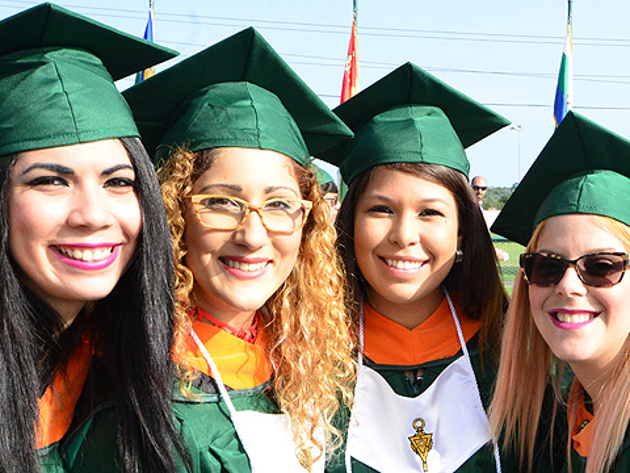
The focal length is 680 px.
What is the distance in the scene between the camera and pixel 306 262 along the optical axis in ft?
8.51

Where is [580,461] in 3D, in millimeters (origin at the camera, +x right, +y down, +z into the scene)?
(886, 750, 2227)

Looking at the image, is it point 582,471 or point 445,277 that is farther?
point 445,277

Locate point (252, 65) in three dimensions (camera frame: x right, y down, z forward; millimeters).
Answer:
(-222, -612, 2424)

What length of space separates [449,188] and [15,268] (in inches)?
63.9

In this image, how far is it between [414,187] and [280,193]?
2.12 feet

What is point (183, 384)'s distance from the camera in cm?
217

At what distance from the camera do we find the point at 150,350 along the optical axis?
2.06 metres

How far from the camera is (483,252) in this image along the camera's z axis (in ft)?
9.27

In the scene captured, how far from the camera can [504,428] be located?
2528 millimetres

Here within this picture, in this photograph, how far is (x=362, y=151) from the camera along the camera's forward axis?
281 centimetres

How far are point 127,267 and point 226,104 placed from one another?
0.68 meters

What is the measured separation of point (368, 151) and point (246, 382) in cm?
107

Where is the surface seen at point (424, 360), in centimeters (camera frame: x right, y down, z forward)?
(43, 49, 266)

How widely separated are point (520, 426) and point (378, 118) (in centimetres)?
136

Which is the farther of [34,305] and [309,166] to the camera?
[309,166]

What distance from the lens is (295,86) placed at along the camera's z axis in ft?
8.23

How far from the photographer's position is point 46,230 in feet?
5.98

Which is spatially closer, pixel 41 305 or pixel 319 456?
pixel 41 305

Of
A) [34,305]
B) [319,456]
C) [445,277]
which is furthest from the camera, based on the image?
[445,277]

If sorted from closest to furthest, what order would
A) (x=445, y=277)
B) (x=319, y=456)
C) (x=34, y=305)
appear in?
(x=34, y=305)
(x=319, y=456)
(x=445, y=277)

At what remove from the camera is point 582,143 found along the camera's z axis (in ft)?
7.76

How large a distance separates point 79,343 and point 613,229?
1740 millimetres
